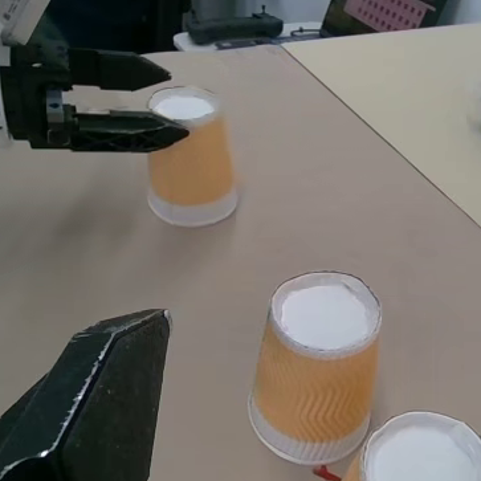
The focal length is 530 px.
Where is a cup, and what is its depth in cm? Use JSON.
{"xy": [317, 369], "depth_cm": 24.1}
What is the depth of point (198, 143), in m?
0.370
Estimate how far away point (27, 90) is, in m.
0.314
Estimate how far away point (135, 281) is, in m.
0.362
